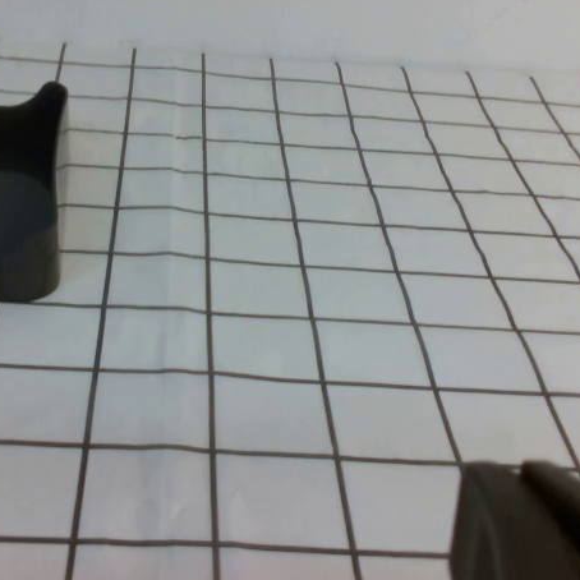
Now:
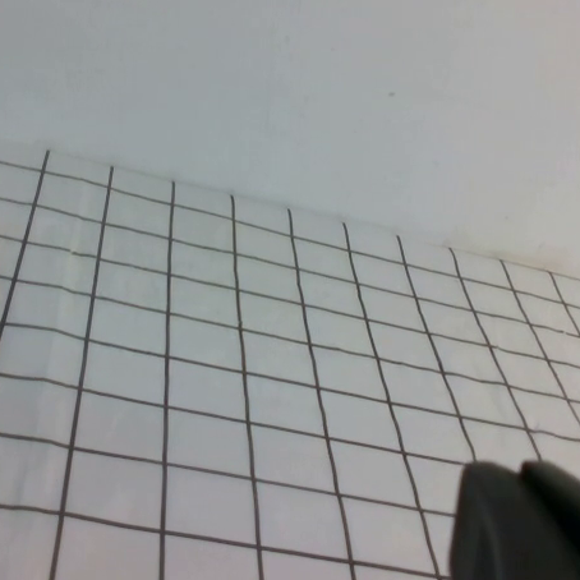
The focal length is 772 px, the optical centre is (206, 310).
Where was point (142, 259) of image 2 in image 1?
[251, 134]
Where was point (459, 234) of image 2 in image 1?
out of view
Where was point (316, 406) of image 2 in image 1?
[472, 247]
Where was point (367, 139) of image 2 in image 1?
out of view
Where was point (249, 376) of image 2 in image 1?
[389, 227]
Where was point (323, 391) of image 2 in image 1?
[476, 234]
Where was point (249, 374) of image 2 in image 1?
[388, 226]
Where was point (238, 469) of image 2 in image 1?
[395, 317]
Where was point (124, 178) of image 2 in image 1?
[217, 61]
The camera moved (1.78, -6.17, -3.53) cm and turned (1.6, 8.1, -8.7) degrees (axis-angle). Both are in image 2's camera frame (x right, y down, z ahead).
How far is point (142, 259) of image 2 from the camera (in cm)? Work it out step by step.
In image 1: (251, 134)
Lens distortion: small
Without the rotation = (251, 134) rotated by (-1.6, -8.1, 8.7) degrees = (166, 157)
Shift in y = 157 − 259 = -102 px
Pixels from centre = 157 − 310 = -153 px
Depth = (focal length × move down − pixels from centre × move ahead) ÷ shift = (772 × (-6.17) − (-153) × (-3.53)) ÷ (-102) = (-4763.24 − 540.09) ÷ (-102) = -5303.33 ÷ (-102) = 52.0 cm
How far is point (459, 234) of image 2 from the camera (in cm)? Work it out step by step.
In image 1: out of view, so can't triangulate
Depth by eye ≈ 64.6 cm
